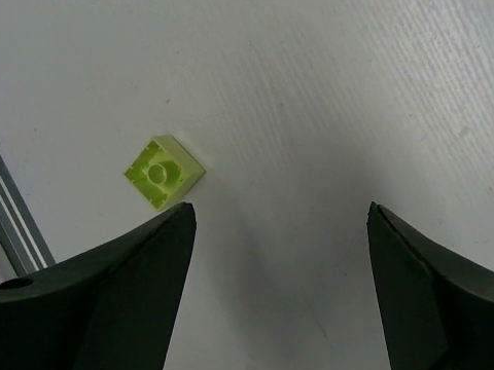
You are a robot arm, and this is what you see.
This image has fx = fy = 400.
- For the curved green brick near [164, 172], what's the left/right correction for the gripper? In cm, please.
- The off-center distance of the curved green brick near [164, 172] from the gripper centerline is 7.0 centimeters left.
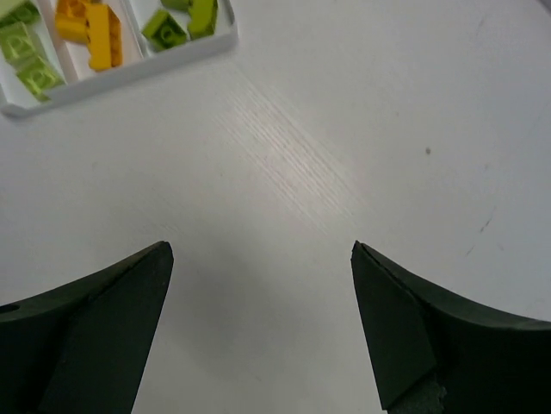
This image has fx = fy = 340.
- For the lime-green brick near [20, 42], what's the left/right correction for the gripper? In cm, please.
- The off-center distance of the lime-green brick near [20, 42] from the gripper centerline is 25.7 centimeters left.
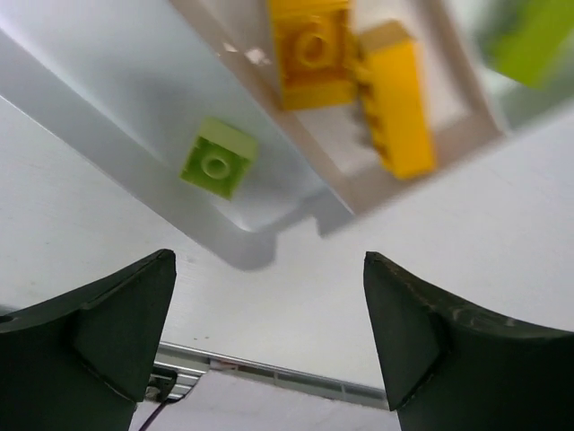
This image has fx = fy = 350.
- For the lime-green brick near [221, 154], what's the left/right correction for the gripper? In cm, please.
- The off-center distance of the lime-green brick near [221, 154] from the gripper centerline is 2.6 centimeters left.
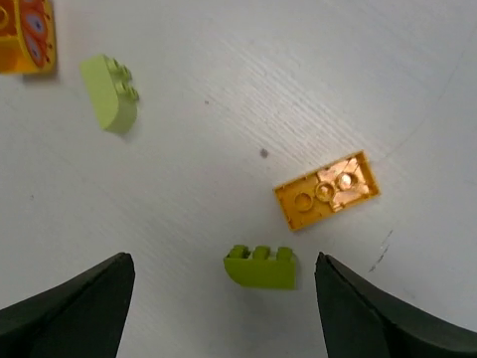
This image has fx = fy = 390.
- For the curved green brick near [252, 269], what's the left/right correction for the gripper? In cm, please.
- The off-center distance of the curved green brick near [252, 269] from the gripper centerline is 1.4 centimeters right.
